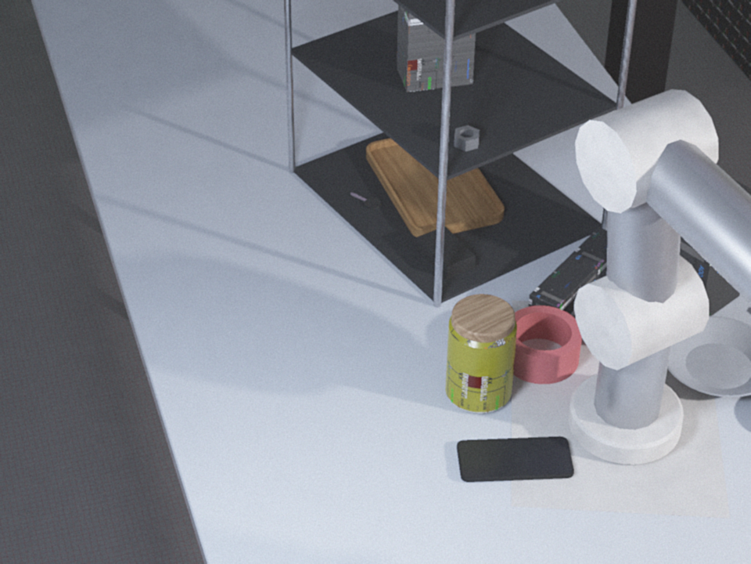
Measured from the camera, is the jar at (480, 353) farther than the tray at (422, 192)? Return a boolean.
False
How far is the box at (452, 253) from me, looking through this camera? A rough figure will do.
2.4 m.
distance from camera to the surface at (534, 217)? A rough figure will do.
2.5 m.
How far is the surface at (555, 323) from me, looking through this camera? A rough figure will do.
2.3 m.
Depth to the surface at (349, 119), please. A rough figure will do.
2.7 m.
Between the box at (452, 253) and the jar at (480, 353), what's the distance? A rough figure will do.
0.3 m.
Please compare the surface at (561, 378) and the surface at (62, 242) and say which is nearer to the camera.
The surface at (561, 378).
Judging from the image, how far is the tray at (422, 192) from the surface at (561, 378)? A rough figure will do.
0.4 m.
